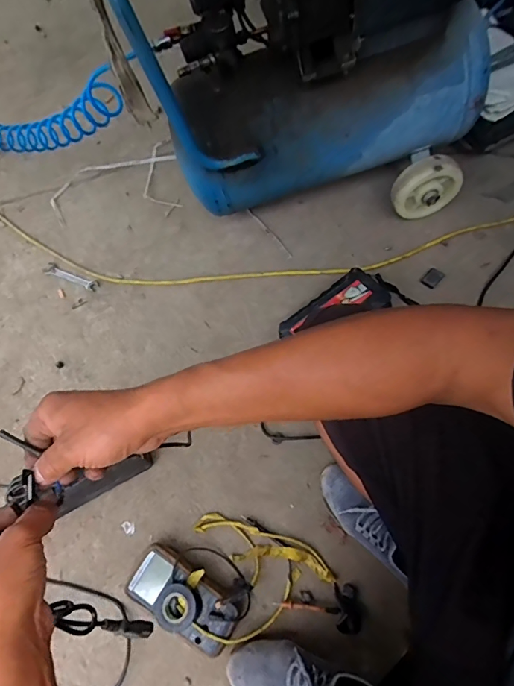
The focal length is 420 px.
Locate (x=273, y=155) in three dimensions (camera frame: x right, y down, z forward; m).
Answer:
(0.029, -0.327, 0.730)

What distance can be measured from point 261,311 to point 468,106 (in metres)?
0.491

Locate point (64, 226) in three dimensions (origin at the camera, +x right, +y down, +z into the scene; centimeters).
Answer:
(-44.9, -27.2, 97.5)

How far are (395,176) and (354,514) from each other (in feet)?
2.044

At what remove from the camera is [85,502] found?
0.724 m

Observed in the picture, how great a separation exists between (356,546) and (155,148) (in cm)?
95.6

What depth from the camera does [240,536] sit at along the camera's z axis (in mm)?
692

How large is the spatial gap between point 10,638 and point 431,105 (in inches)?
32.38

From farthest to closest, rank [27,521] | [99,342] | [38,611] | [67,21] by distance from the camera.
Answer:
[67,21]
[99,342]
[27,521]
[38,611]

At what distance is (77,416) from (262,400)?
0.143 m

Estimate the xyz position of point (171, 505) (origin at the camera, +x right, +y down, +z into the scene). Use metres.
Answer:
(-0.149, 0.282, 0.730)

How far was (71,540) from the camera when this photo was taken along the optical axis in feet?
2.346

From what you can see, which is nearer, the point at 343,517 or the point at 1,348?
the point at 343,517

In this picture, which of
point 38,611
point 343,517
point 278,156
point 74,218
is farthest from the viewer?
point 74,218

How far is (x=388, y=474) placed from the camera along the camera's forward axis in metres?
0.405

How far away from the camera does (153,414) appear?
324mm

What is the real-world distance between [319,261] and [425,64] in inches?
14.51

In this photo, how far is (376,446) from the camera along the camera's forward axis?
1.330 feet

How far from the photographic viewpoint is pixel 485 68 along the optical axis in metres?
0.610

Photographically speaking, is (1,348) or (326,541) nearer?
(326,541)

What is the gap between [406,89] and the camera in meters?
0.671

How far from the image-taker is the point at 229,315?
86.6 centimetres

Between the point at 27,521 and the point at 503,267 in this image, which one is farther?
the point at 503,267
